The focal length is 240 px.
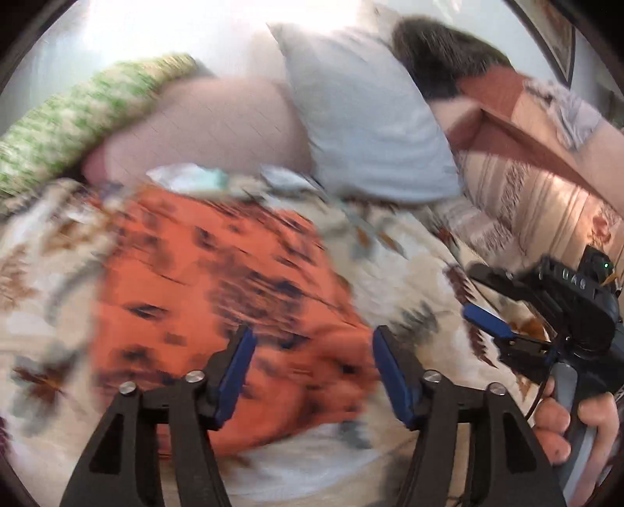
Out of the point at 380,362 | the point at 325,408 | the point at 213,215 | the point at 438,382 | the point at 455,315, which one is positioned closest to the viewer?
the point at 438,382

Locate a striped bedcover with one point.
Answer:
(526,203)

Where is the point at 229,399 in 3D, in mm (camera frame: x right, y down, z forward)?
(-29, 47, 73)

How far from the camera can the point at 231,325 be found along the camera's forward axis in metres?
0.175

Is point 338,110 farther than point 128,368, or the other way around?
point 338,110

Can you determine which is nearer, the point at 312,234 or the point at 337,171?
the point at 312,234

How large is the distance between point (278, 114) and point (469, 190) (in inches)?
20.22

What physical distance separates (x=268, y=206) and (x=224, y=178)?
0.107m

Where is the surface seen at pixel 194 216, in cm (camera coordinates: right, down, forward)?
(-12.5, -5.6, 23.1)

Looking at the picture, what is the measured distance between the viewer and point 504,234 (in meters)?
0.420

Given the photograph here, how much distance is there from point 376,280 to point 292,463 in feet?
0.839

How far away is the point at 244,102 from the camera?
0.385 meters

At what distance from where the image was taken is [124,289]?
0.522 feet

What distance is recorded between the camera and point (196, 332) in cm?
16.1

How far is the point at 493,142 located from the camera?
441 mm

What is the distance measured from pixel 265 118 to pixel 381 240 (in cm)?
32.7

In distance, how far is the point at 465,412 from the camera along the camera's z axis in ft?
0.189

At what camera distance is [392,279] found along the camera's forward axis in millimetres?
339

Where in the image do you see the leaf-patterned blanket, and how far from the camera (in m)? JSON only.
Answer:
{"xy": [409, 281], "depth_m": 0.343}
